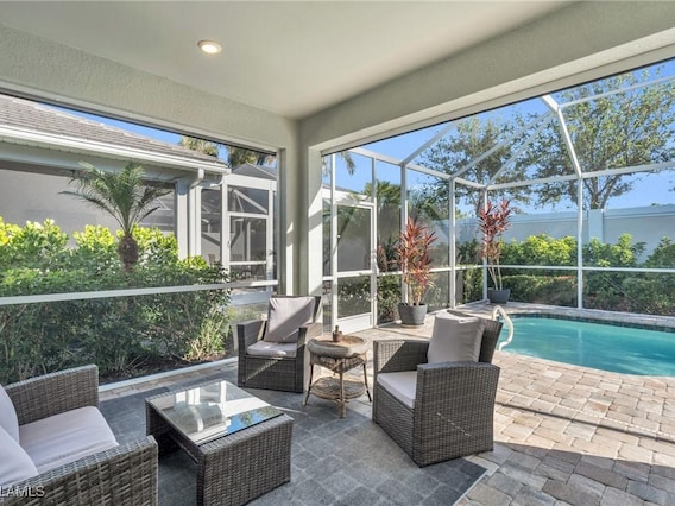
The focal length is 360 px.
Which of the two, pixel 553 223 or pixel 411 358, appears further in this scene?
pixel 553 223

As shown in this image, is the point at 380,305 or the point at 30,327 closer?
the point at 30,327

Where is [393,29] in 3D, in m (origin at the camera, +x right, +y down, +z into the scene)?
(0.50, -1.97, 3.13)

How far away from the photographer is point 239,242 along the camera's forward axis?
497 cm

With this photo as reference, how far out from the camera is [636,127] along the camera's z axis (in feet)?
25.9

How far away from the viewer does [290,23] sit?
3045 millimetres

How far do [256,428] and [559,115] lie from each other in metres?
7.59

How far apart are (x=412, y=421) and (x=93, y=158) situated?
4141mm

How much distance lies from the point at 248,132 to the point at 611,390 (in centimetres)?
532

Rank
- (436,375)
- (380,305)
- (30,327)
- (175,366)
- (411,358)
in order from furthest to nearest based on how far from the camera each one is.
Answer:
(380,305), (175,366), (30,327), (411,358), (436,375)

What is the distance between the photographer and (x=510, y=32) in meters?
3.14

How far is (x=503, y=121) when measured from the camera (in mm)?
8168

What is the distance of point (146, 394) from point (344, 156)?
4583 millimetres

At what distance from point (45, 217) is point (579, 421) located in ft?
18.0

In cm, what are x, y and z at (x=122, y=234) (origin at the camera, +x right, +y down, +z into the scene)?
(-246, -21, 414)

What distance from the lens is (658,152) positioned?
765cm

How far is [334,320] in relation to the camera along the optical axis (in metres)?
6.10

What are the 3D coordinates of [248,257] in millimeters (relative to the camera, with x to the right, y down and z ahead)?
(-1256, 60, 5093)

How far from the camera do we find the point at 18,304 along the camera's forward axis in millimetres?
3506

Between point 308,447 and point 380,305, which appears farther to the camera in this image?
point 380,305

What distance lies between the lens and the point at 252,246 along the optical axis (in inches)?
202

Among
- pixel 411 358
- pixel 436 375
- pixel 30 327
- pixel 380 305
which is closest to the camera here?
pixel 436 375

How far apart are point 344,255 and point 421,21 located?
3927mm
